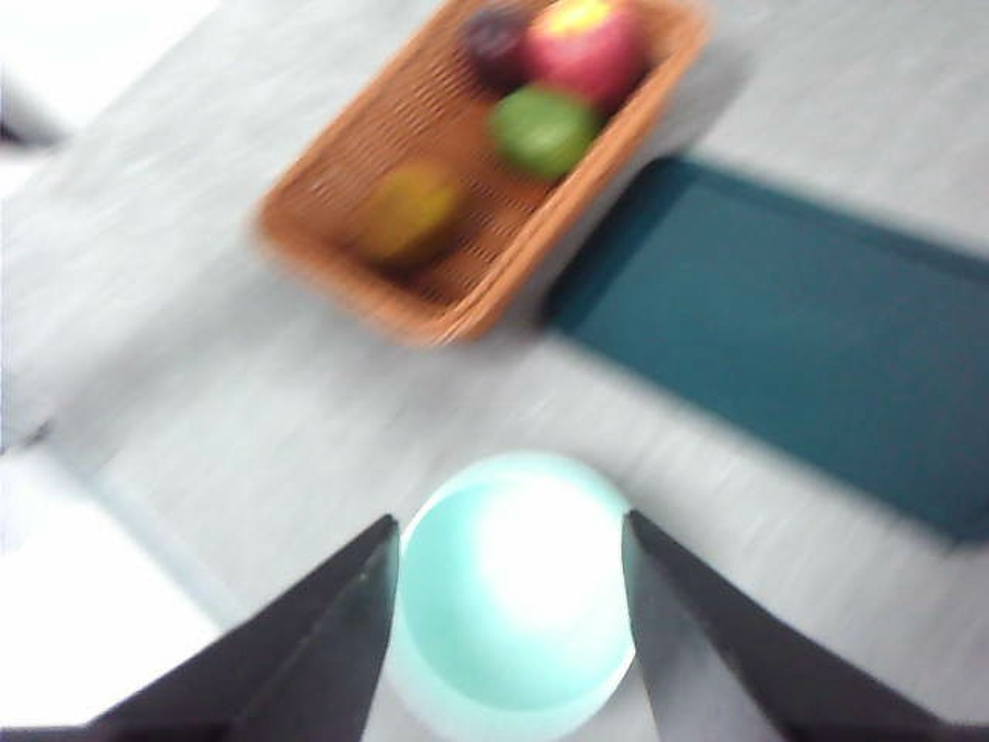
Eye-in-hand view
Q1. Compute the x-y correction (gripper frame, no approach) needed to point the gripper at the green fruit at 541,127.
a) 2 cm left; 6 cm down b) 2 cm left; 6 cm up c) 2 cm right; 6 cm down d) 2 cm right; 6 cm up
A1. d)

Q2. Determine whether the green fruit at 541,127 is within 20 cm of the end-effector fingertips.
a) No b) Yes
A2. a)

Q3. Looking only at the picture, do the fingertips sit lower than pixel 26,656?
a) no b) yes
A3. a)

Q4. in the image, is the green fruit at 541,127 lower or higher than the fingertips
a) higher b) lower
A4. a)

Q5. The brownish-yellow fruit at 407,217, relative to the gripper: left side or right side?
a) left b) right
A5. a)

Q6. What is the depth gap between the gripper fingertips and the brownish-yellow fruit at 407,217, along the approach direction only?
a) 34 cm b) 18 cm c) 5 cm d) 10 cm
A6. a)

